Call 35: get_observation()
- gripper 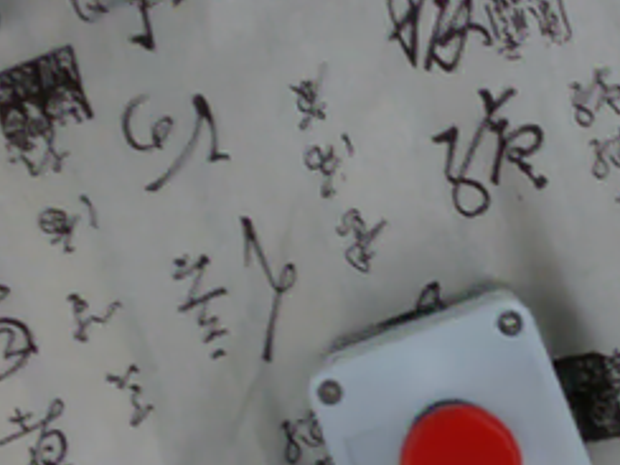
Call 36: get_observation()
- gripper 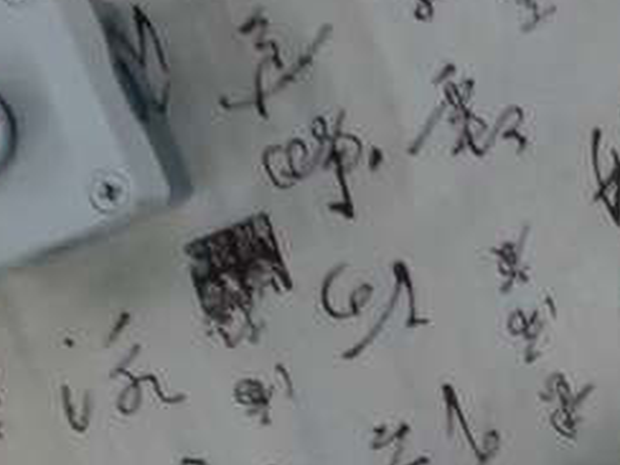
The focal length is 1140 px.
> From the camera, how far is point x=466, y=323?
Roughly 390 millimetres.
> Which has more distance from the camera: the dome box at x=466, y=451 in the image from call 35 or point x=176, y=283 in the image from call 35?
Point x=176, y=283 in the image from call 35.
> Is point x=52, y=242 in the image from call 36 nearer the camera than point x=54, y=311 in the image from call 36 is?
Yes.
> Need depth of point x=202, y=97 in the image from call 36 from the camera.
Roughly 394 millimetres.
